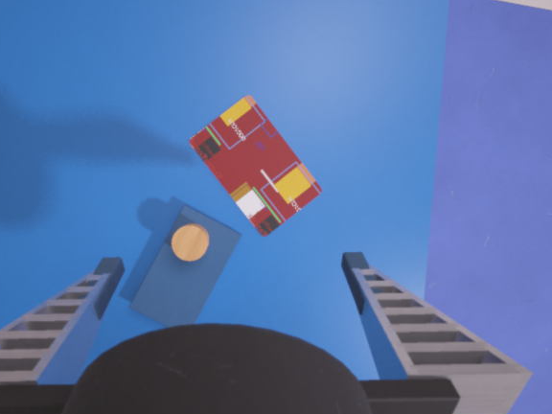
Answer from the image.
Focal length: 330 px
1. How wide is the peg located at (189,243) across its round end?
22 millimeters
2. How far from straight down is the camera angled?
9°
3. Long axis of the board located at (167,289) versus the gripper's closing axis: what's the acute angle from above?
60°
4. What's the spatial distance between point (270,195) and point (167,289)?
95 millimeters
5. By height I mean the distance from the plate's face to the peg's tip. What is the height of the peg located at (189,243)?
17 millimeters
